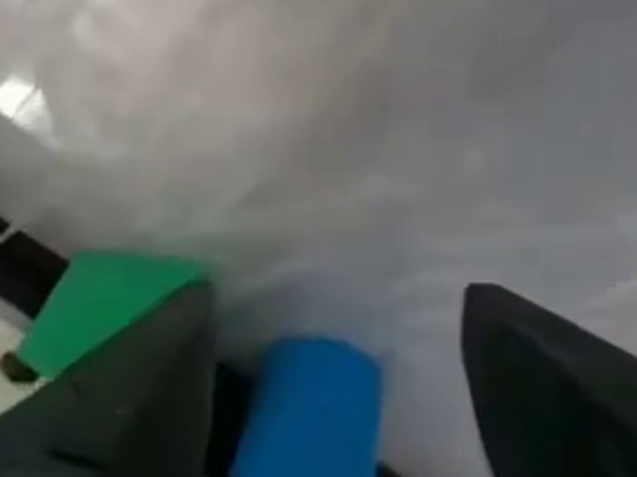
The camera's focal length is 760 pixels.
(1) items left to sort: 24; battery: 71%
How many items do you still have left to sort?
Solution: I have 24 items left to sort.
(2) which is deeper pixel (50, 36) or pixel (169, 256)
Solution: pixel (169, 256)
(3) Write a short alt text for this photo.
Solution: A blurry close-up from a gripper camera shows dark gripper fingers, a blue rounded object and a green object against a shiny grey surface.
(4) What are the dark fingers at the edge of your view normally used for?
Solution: They are normally used for gripping and holding objects.
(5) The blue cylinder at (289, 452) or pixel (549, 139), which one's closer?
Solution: pixel (549, 139)
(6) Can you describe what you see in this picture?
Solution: I see a shiny greyish surface filling most of the view, with a green flat-looking object at the lower left, a blue rounded object at the bottom, and two dark gripper fingers at the lower edges.
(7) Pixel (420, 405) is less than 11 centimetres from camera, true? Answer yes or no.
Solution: no
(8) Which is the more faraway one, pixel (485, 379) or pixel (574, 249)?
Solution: pixel (574, 249)
